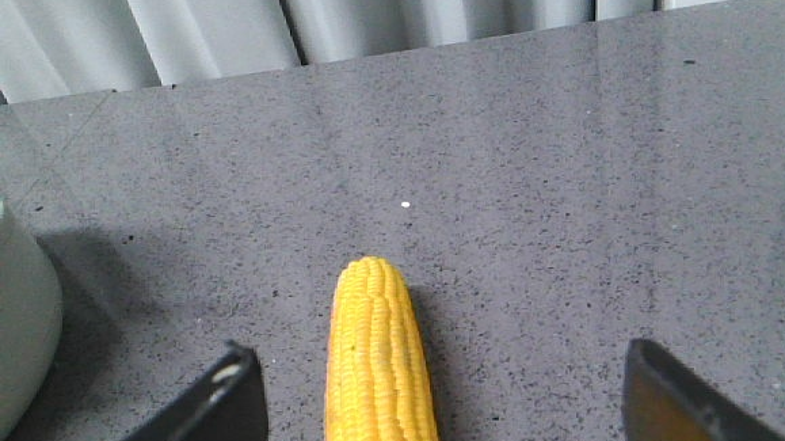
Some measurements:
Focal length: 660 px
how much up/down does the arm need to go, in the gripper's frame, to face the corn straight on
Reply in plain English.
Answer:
Move 108 millimetres down.
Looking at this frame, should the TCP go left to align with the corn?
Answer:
Yes
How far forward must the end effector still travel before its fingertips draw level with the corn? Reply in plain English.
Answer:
Something like 131 millimetres.
